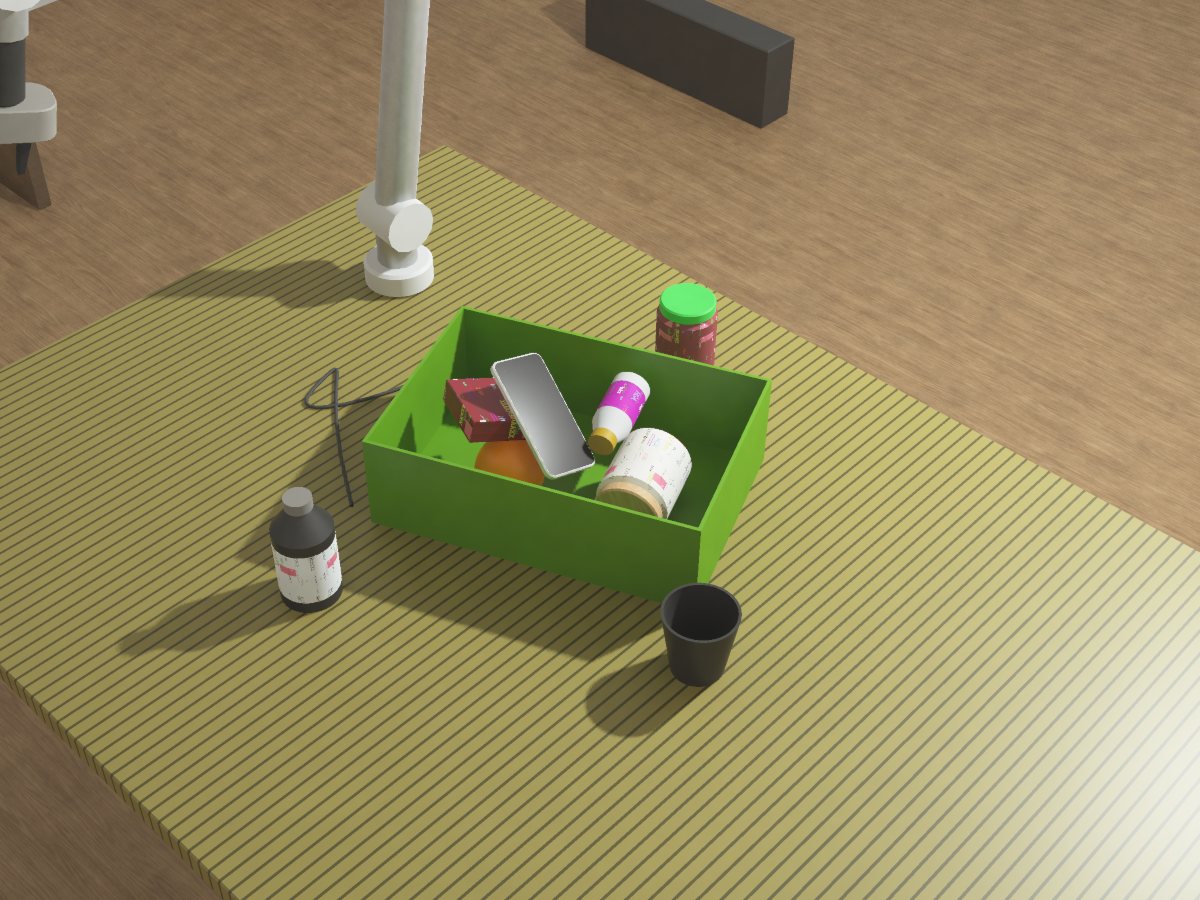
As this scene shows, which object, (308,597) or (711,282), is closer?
(308,597)

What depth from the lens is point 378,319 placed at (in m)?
2.078

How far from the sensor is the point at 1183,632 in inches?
66.41

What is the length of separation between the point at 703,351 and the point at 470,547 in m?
0.395

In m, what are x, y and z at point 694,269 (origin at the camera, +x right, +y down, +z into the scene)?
(0.216, -0.412, 3.680)

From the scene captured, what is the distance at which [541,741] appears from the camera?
1571mm

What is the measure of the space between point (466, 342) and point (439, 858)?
26.80 inches

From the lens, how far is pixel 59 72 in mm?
4334

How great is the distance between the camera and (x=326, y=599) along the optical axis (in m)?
1.691

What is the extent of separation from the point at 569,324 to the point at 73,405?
62.0 cm

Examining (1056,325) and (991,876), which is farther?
(1056,325)

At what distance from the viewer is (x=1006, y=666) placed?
164.9 centimetres

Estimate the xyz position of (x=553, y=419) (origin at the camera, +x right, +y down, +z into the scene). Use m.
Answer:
(-0.051, -0.034, 1.776)

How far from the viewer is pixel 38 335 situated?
136.67 inches

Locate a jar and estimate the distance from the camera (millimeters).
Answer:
[646, 473], 1738 millimeters

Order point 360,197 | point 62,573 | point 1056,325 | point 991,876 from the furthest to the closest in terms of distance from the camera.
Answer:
point 1056,325 > point 360,197 > point 62,573 > point 991,876

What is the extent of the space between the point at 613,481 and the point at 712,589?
188mm

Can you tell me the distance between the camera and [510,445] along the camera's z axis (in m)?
1.773
